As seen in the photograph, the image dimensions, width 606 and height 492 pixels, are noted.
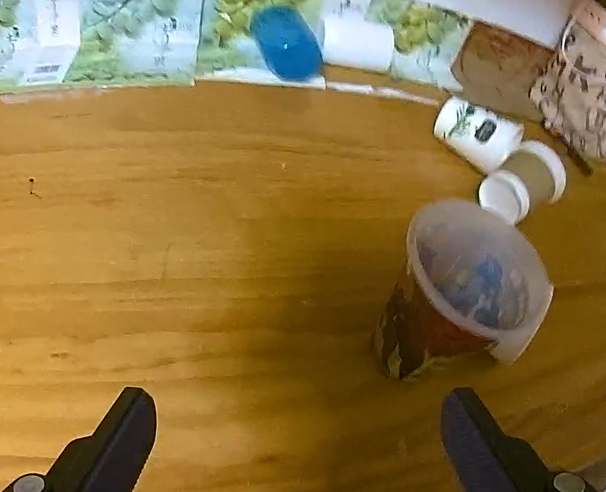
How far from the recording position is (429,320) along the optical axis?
0.734 feet

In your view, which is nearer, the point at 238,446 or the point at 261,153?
the point at 238,446

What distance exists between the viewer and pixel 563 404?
316 millimetres

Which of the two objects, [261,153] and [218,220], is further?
[261,153]

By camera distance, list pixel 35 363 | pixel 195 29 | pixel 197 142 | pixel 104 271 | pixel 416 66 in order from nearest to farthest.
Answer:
pixel 35 363, pixel 104 271, pixel 197 142, pixel 195 29, pixel 416 66

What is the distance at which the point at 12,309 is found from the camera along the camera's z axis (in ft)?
0.871

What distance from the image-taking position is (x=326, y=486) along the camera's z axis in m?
0.245

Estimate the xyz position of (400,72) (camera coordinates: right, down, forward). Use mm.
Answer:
(136, -245, 585)

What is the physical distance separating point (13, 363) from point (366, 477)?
243 mm

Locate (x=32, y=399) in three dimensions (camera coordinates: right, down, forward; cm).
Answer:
(-17.1, 9.4, 23.3)

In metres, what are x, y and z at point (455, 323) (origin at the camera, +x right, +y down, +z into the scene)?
(0.075, 0.037, 0.208)

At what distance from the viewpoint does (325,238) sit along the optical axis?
1.196ft

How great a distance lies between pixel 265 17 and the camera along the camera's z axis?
19.71 inches

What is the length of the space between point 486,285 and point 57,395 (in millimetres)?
279

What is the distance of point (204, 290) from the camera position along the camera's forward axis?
311 mm

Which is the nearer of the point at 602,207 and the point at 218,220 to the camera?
the point at 218,220

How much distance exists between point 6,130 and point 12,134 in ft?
0.046

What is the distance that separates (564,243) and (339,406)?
13.19 inches

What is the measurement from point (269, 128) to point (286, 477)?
0.325 m

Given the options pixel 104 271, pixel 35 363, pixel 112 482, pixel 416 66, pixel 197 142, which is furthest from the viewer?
pixel 416 66

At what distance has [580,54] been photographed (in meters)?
0.522

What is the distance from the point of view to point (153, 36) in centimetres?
50.8

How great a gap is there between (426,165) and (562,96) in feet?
1.065
